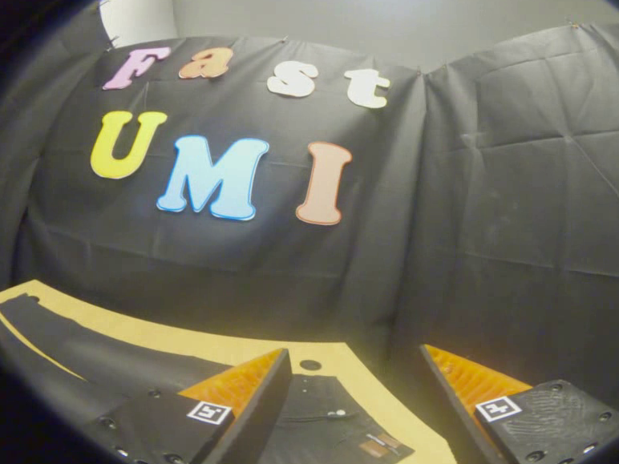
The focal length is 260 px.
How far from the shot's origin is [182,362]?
1.379 feet

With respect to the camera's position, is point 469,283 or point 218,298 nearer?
point 469,283

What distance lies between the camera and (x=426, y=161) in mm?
768

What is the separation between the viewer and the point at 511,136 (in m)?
0.470

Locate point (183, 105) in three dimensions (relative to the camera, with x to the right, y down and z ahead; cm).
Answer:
(-48.8, -51.4, 74.9)

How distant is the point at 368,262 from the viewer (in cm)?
77.8

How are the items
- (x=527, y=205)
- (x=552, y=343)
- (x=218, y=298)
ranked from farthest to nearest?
(x=218, y=298)
(x=527, y=205)
(x=552, y=343)

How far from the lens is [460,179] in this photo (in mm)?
619

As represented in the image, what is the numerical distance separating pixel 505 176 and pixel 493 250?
0.217 metres

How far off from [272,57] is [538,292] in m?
1.255

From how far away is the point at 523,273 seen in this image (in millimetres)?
405

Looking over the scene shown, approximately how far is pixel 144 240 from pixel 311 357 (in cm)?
62.6

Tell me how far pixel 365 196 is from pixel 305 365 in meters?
0.593

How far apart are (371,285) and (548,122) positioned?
2.484 feet

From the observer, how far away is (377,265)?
2.539ft

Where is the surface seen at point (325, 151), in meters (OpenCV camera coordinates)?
(0.044, -0.294, 0.789)

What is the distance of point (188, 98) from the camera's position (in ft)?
2.469

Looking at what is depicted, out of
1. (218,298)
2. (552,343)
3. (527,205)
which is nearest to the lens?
(552,343)

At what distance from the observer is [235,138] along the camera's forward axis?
2.492ft

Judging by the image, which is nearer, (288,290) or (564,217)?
(564,217)

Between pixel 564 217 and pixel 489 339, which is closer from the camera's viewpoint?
pixel 564 217

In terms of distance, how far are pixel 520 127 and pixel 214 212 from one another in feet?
2.962

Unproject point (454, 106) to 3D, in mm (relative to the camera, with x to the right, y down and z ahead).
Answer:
(476, -499, 678)
